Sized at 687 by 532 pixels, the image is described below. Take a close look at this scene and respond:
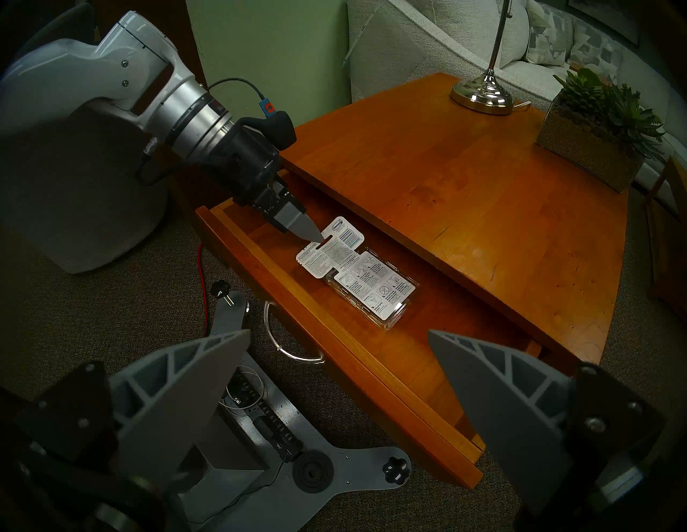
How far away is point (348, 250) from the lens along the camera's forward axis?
0.390m

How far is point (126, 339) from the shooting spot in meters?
0.847

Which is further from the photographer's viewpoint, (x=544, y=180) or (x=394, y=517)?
(x=394, y=517)

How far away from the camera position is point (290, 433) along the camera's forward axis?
0.595 metres

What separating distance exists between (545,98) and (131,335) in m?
1.515

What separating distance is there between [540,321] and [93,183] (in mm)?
1313

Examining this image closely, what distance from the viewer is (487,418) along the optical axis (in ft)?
0.224

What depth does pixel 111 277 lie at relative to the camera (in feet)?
3.293

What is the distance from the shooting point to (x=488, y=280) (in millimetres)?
272

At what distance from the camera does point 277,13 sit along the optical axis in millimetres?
624

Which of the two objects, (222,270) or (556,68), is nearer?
(222,270)

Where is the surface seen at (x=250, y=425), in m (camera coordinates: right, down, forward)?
(-0.220, 0.405, 0.609)

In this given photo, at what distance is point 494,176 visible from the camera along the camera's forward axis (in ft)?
1.248

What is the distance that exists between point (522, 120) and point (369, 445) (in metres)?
0.901

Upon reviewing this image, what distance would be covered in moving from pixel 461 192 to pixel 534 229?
0.358ft

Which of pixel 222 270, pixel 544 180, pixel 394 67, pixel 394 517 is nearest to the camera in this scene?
pixel 544 180

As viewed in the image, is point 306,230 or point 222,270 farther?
point 222,270

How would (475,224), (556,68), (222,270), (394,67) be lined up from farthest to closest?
1. (556,68)
2. (222,270)
3. (394,67)
4. (475,224)

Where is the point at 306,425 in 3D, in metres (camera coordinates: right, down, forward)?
(-0.084, 0.411, 0.630)

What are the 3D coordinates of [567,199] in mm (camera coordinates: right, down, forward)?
(354, -100, 352)

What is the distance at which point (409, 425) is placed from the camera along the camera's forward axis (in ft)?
0.697

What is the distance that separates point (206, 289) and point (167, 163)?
1.611 feet

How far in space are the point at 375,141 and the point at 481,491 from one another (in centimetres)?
91.2
